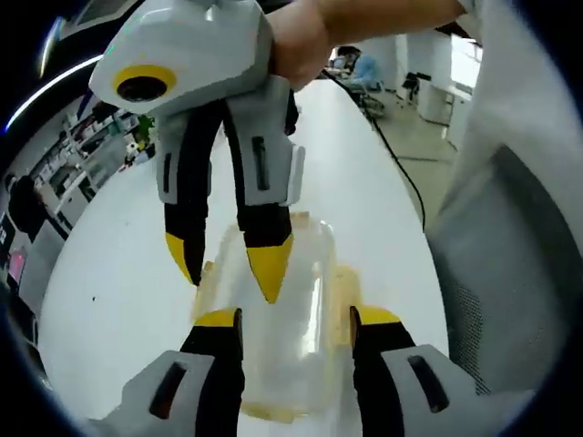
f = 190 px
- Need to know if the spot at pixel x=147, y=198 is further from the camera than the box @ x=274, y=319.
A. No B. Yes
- B
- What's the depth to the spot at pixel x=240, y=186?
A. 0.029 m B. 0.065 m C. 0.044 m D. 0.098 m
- D
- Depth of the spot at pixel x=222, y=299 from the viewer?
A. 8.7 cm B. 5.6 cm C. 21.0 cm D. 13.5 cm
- C
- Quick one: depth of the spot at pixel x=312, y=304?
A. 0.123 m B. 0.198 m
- B
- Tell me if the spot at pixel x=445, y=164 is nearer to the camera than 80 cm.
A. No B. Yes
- A
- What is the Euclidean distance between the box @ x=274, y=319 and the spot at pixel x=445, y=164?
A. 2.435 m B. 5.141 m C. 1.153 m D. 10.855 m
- A
